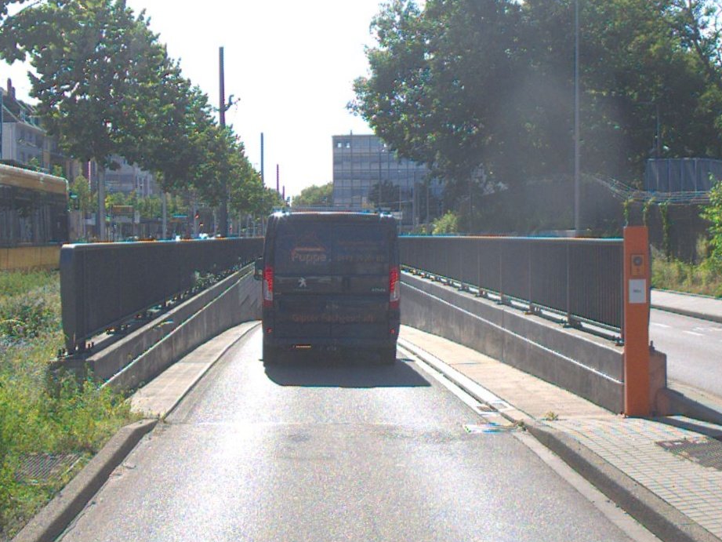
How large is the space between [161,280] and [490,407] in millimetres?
7157

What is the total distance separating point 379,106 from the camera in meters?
79.3

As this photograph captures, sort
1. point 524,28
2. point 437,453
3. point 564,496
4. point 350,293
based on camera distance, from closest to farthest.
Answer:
point 564,496 < point 437,453 < point 350,293 < point 524,28

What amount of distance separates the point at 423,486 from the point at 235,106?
51859 mm

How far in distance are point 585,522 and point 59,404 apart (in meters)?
4.16

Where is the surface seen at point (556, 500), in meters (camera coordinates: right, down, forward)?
(1.23, 1.39, 8.07)

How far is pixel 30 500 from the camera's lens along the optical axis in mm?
7272

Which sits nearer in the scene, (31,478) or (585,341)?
(31,478)

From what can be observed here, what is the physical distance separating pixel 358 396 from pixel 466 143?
56925 millimetres

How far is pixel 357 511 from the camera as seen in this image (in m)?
7.68

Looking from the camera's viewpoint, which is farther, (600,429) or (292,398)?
(292,398)

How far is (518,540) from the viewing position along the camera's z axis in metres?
6.85

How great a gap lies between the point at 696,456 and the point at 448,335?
17148 mm

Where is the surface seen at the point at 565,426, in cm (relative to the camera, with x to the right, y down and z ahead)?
(173, 125, 1077)

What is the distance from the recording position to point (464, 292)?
954 inches

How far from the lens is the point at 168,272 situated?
1992cm

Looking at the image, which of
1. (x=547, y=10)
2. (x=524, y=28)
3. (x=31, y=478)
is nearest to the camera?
(x=31, y=478)

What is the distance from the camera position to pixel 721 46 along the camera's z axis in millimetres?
60671

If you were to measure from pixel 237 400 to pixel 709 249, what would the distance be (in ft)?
81.3

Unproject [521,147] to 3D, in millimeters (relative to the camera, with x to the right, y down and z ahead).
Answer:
(9031, -6593, 71195)

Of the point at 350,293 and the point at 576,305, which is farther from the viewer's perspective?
the point at 350,293

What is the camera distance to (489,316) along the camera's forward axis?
66.1 feet

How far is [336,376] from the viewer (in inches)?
661
